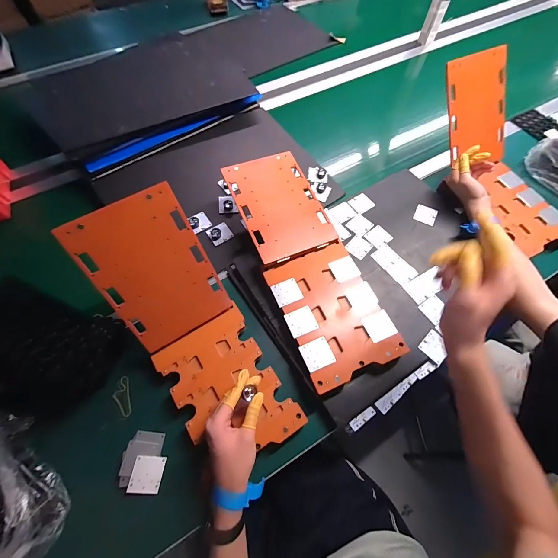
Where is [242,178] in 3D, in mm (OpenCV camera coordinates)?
(-74, -203, 562)

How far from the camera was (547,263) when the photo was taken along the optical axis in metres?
0.70

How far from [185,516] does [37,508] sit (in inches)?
7.48

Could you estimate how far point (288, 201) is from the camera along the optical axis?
0.56 m

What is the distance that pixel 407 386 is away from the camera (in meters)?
0.47

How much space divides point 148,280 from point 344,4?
4.841 feet

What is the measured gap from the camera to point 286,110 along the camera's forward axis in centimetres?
91.2

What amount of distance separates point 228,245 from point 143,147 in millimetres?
344

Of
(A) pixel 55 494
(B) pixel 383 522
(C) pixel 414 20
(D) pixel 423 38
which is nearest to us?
(A) pixel 55 494

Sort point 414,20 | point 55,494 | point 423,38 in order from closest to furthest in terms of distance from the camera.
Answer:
1. point 55,494
2. point 423,38
3. point 414,20

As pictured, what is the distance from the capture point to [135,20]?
43.46 inches

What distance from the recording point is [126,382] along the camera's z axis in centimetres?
48.8

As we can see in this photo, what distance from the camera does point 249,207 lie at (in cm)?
54.2

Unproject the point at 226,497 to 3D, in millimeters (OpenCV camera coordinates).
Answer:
(-67, 280, 356)

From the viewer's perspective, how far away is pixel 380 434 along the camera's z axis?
98.0cm

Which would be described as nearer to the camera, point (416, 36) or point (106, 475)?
point (106, 475)

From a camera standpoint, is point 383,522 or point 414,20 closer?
point 383,522

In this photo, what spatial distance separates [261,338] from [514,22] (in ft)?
5.08

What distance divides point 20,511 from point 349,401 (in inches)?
17.97

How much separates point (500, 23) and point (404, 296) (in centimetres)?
129.4

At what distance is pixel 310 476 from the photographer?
1.648 ft

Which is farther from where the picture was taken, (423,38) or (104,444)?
(423,38)

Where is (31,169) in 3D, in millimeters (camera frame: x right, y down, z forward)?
(-651, -288, 730)
